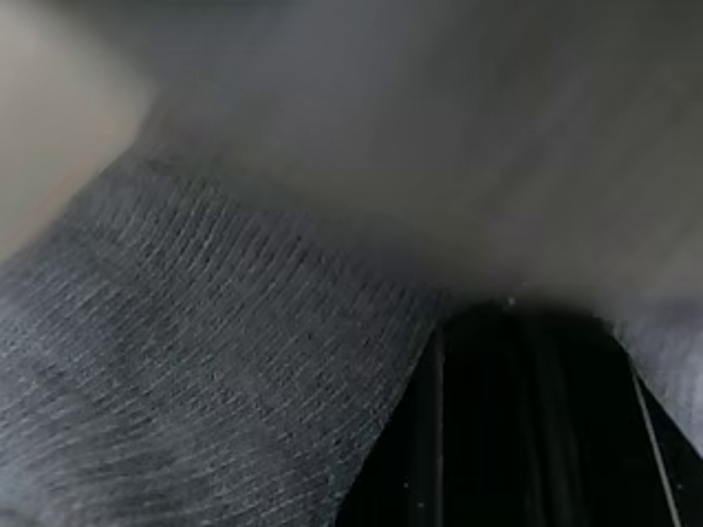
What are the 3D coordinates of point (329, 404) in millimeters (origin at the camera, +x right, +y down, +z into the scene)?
(-2, 14, 86)

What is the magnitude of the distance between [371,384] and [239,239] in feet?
0.071

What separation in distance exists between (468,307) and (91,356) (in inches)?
1.51

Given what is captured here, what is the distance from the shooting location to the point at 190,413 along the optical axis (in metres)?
0.087

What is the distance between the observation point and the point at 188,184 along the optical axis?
9.6cm

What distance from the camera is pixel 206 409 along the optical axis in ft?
0.285

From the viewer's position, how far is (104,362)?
89 mm

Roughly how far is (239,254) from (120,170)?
0.67 inches

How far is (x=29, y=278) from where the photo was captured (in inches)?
3.79

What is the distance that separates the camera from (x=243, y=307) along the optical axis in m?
0.092

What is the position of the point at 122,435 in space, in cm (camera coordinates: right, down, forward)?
(-2.2, 1.7, 8.5)

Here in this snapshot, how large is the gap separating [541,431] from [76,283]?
53 millimetres

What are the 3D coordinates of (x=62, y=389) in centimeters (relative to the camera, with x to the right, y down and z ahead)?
(-2.8, 1.2, 8.8)

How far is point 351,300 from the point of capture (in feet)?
0.297

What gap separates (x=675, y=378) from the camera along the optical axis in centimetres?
8.3

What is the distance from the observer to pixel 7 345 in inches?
3.60
